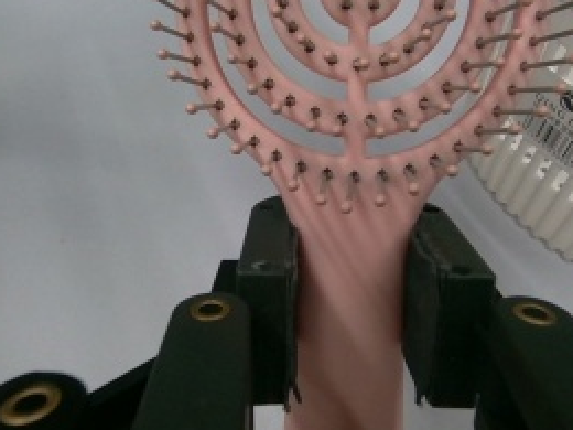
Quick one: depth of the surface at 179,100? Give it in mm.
264 mm.
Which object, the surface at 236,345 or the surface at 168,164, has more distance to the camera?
The surface at 168,164.
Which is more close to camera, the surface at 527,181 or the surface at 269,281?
The surface at 269,281.
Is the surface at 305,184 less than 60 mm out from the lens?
No.
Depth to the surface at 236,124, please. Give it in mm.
79 mm.
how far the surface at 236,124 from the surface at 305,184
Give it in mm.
15 mm.
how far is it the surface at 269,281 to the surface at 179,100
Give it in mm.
213 mm.
